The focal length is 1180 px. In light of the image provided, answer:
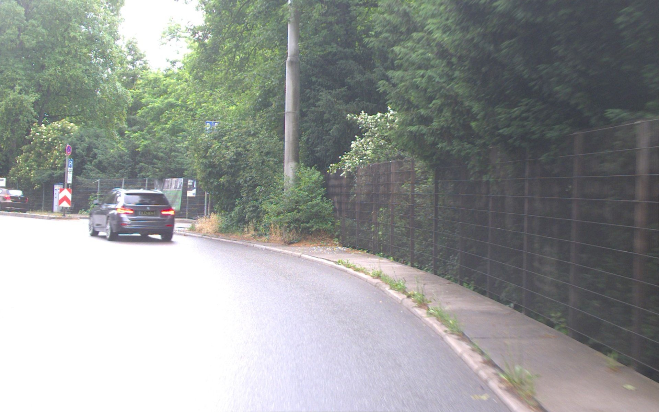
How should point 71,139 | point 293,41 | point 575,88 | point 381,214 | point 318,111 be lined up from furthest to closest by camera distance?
point 71,139 > point 293,41 > point 318,111 > point 381,214 > point 575,88

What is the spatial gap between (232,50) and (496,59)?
28612 mm

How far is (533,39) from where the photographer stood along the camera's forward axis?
10.9 m

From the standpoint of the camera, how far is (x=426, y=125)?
57.8ft

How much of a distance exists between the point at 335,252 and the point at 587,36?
609 inches

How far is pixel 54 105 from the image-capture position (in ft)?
242

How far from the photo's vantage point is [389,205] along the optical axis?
947 inches

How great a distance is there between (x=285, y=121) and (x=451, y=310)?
883 inches

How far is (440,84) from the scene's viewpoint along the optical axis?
1488 centimetres

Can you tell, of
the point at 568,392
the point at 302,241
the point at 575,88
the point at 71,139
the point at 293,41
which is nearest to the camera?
the point at 568,392

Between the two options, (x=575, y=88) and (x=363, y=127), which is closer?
(x=575, y=88)

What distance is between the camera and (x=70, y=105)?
78.8 m

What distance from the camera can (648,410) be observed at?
768 cm

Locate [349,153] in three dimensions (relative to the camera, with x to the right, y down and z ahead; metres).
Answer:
(0.59, -1.26, 30.79)

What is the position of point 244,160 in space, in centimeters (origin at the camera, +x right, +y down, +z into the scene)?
(-242, -120, 3456)

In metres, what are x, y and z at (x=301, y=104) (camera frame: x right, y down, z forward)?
(-0.66, -2.51, 30.65)

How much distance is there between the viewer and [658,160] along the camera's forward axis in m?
8.88

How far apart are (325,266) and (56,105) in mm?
51510

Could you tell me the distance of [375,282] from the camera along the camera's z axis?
19.0 metres

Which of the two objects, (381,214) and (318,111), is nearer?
(381,214)

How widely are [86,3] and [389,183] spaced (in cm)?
5047

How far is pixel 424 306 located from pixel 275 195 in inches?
780

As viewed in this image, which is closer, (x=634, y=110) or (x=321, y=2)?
(x=634, y=110)
